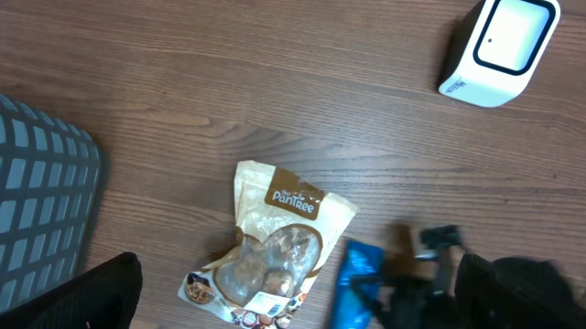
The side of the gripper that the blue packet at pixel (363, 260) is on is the right.
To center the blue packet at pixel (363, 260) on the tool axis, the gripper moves 4 in right and 9 in down.
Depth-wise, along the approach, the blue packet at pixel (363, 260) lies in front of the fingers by 9 in.
